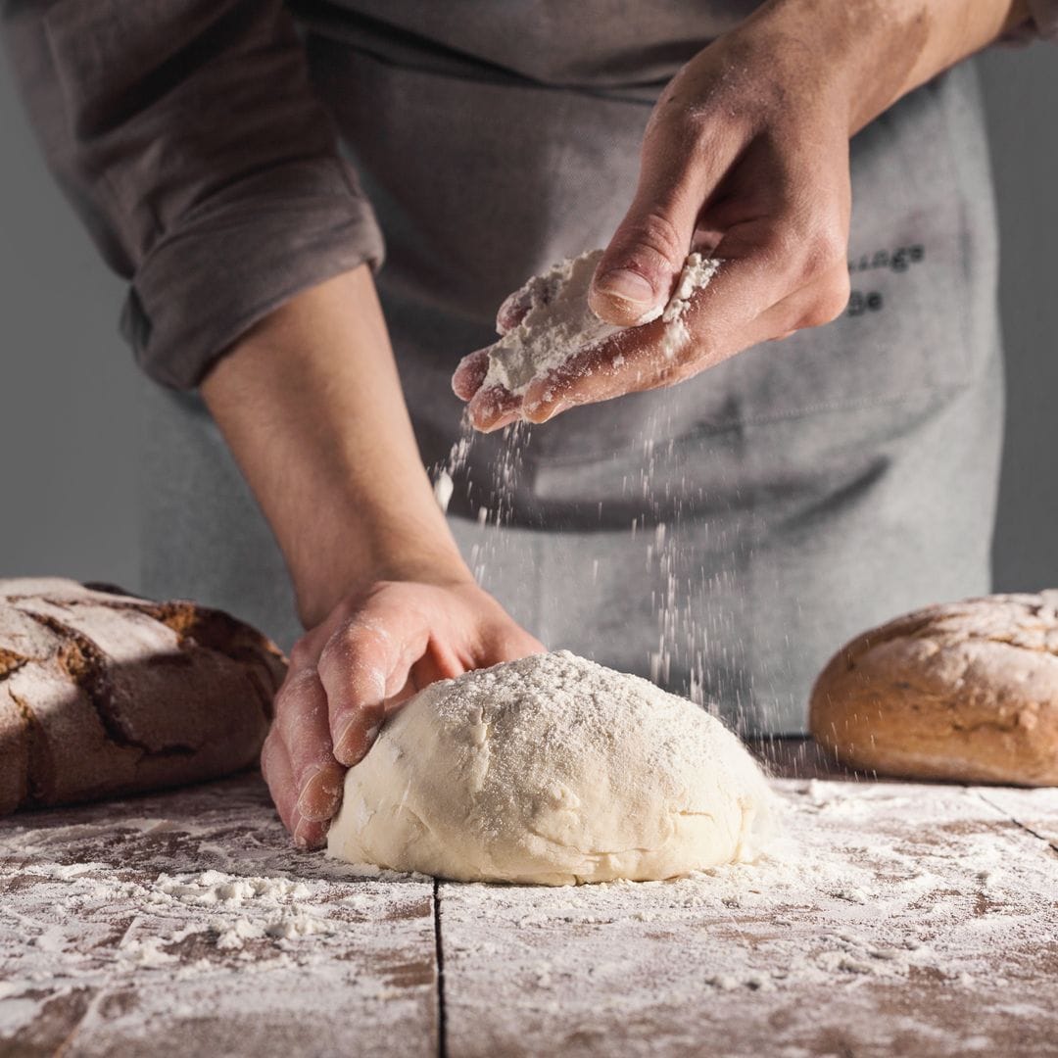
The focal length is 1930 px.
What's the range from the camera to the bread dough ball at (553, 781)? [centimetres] ~76.5 cm
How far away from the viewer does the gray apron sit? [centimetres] ~115.9 cm
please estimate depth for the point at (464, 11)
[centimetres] ~105.2 cm
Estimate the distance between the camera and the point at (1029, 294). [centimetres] ~155.1 cm
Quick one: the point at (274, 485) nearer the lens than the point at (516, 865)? No
